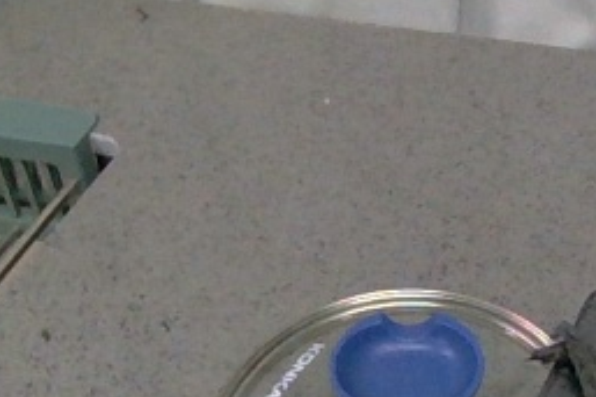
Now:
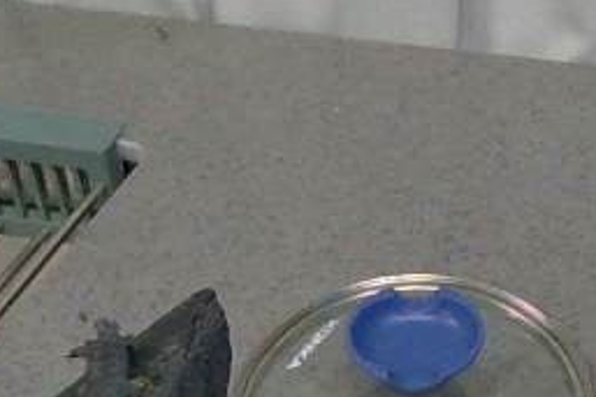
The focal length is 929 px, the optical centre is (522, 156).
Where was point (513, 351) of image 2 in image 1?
[514, 377]
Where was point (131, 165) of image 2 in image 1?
[105, 161]
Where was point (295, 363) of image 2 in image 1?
[275, 393]
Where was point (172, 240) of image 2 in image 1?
[146, 246]
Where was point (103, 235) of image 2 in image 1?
[71, 241]
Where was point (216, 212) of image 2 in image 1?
[195, 215]
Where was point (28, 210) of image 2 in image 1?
out of view
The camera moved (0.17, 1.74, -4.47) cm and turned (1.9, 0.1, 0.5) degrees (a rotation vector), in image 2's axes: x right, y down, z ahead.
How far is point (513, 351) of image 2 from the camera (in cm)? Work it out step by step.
In image 1: (514, 377)
Lens distortion: small
Without the rotation = (514, 377) rotated by (-1.9, -0.1, -0.5) degrees = (514, 410)
Parallax in y = 410 - 351 = 59 px
Pixels from centre = 410 - 156 = 254 px
Depth = (focal length * move down - pixels from centre * move ahead) / parallax = (929 * 1.74 - 254 * (-4.47)) / 59 = (1616.46 - (-1135.38)) / 59 = 2751.84 / 59 = 46.6 cm
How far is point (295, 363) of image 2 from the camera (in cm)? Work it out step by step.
In image 1: (275, 393)
Lens distortion: small
Without the rotation = (275, 393) rotated by (-1.9, -0.1, -0.5) degrees = (273, 428)
Parallax in y = 428 - 363 = 65 px
Pixels from centre = 428 - 156 = 272 px
Depth = (focal length * move down - pixels from centre * move ahead) / parallax = (929 * 1.74 - 272 * (-4.47)) / 65 = (1616.46 - (-1215.84)) / 65 = 2832.3 / 65 = 43.6 cm
